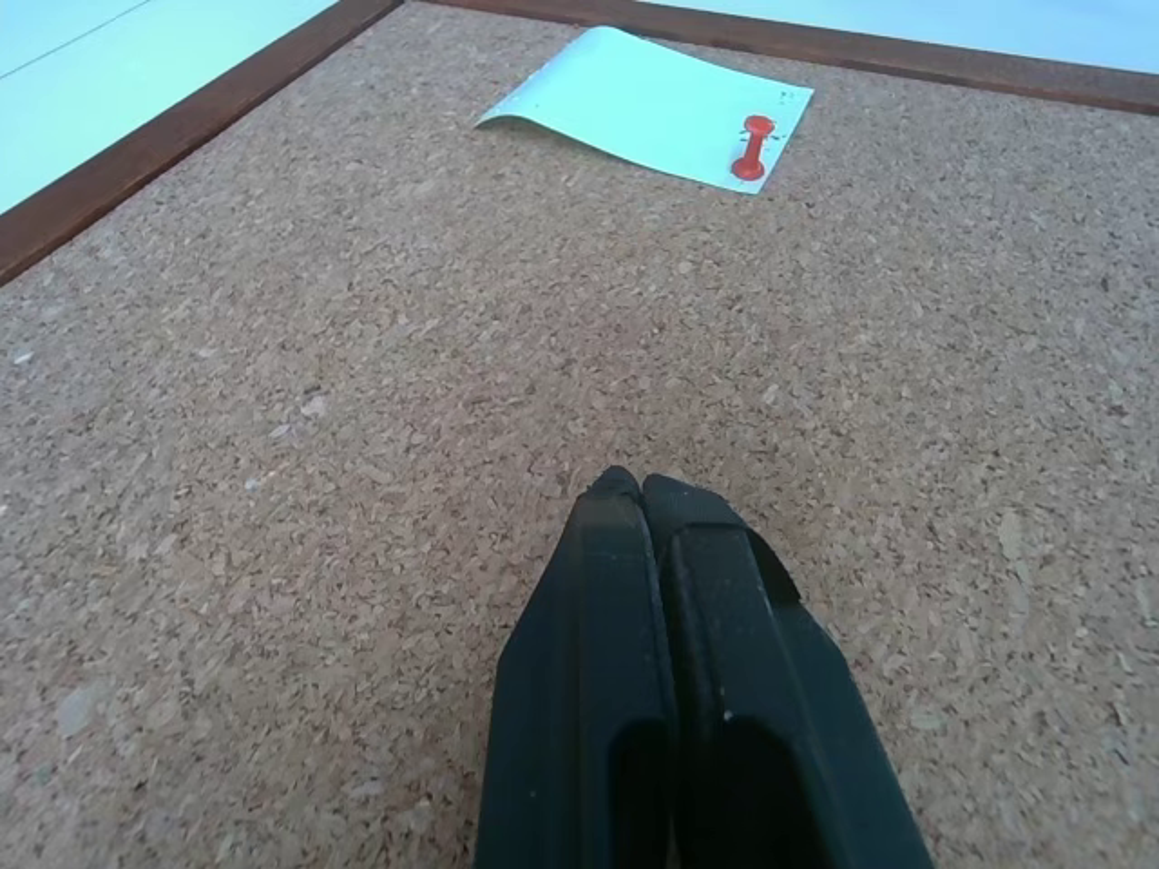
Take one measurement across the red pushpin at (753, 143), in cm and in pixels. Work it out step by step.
Physical size ~ 1.6 cm
Endpoints: (745, 181), (760, 114)
Apparent size = sqrt((760 - 745)**2 + (181 - 114)**2) = 69 px
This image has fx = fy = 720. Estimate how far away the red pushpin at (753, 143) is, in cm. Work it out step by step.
Depth = focal length * physical size / apparent size = 720 * 1.6 / 69 = 16.7 cm
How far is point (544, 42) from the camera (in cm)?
20.8
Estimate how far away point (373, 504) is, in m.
0.11
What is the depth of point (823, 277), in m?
0.14
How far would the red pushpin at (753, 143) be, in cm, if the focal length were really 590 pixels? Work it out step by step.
Depth = focal length * physical size / apparent size = 590 * 1.6 / 69 = 13.7 cm
